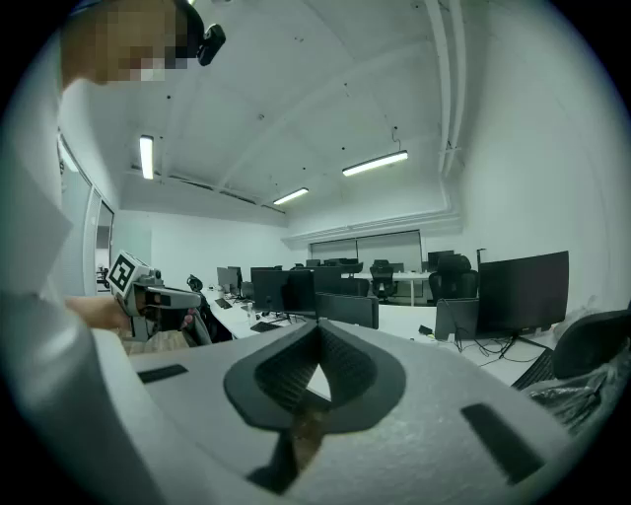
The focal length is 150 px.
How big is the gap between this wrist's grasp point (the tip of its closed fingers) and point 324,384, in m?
0.74

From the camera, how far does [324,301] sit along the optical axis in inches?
46.93

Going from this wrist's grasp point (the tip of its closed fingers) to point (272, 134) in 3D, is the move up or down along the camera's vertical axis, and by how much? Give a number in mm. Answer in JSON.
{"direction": "up", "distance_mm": 2035}

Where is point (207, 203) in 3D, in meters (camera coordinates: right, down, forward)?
(-3.242, -1.351, 3.760)

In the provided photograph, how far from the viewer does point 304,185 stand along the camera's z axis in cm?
424.3

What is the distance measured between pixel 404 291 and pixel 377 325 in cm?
330.5

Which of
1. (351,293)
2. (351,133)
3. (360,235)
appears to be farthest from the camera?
(360,235)

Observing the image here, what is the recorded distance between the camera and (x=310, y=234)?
472.9 centimetres

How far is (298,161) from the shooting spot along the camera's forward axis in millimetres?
3181

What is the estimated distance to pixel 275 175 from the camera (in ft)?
12.18

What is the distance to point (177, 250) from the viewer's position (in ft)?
9.80

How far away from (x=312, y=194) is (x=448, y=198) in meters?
3.86

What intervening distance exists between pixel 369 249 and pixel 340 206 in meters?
1.58

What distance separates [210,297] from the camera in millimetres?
2121

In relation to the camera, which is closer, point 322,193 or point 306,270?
point 306,270

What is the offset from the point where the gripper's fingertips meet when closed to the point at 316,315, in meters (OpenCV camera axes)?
(0.015, 0.534, 1.139)

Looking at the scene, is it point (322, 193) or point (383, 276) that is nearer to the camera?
point (383, 276)

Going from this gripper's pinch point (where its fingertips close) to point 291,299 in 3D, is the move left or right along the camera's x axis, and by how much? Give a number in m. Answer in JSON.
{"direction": "left", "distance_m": 0.201}

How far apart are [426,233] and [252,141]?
4408mm

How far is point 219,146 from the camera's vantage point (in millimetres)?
2415

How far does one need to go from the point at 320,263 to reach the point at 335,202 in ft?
7.19

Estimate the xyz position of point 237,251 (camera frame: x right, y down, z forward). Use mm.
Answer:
(-2475, 68, 4331)

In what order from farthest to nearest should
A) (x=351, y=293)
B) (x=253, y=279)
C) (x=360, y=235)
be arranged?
1. (x=360, y=235)
2. (x=351, y=293)
3. (x=253, y=279)

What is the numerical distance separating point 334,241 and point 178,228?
470.9 centimetres

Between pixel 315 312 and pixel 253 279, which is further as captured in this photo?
pixel 253 279

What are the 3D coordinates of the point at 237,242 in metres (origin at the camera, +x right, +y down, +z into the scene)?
(-2.502, -0.213, 4.376)

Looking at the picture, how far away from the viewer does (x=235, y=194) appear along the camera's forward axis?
4.52 metres
